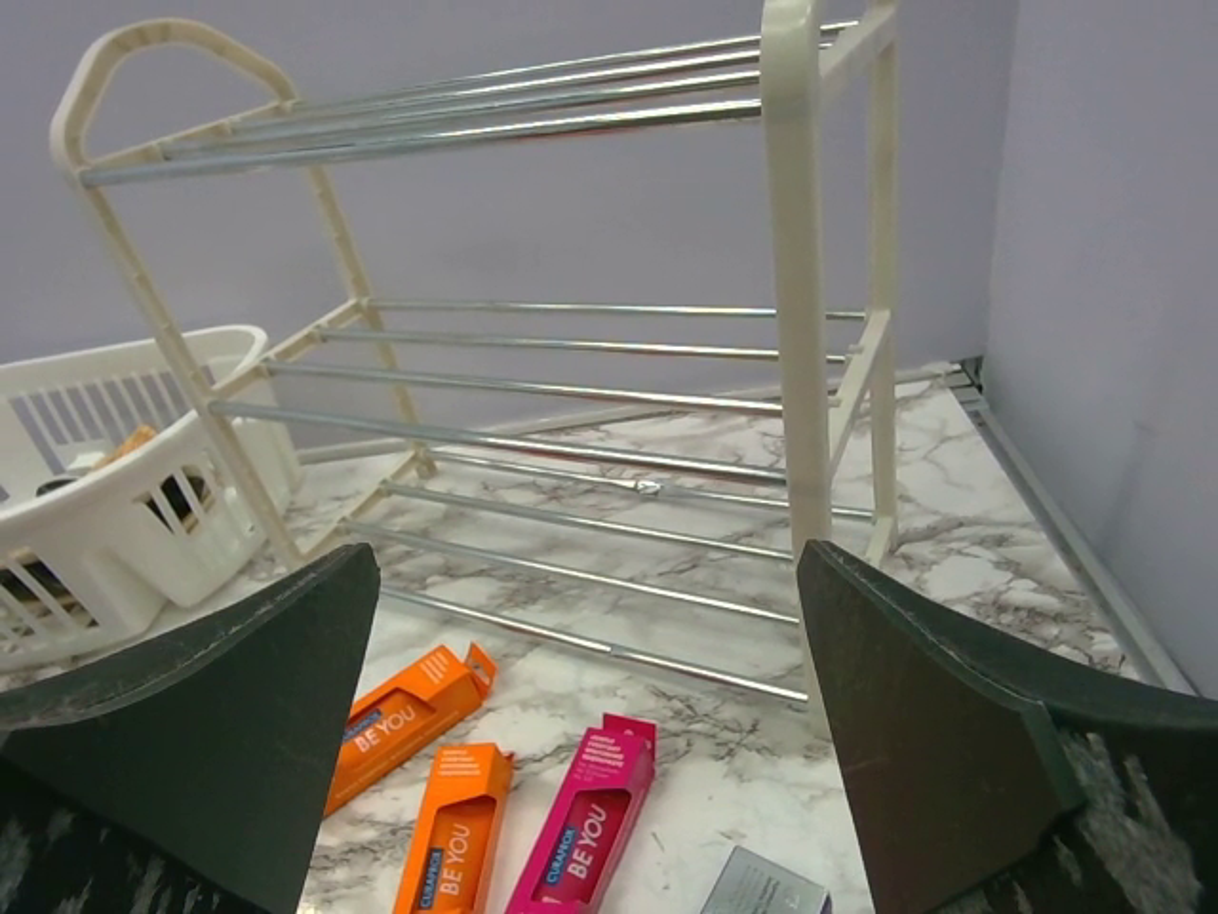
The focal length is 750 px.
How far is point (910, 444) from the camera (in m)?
0.665
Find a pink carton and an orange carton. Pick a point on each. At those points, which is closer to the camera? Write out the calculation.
Pink carton: at (594, 814), depth ≈ 40.5 cm
Orange carton: at (438, 690), depth ≈ 49.0 cm
Compare the depths: 40.5 < 49.0
Answer: pink carton
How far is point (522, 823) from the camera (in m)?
0.436
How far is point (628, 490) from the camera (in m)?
0.679
